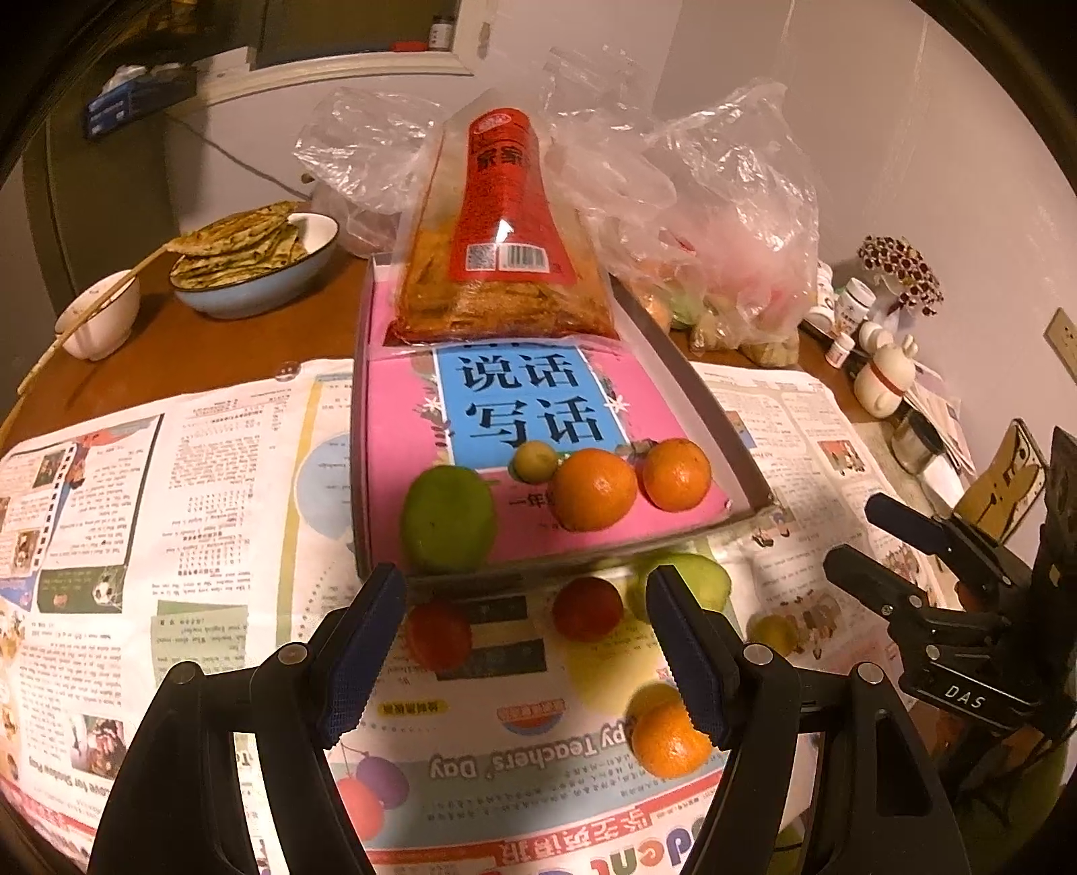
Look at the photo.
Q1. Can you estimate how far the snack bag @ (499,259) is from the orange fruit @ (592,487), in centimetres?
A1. 18.0

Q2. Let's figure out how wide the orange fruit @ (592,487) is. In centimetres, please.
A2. 4.4

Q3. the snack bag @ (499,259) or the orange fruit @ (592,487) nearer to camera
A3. orange fruit

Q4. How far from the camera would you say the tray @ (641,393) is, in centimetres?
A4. 30.1

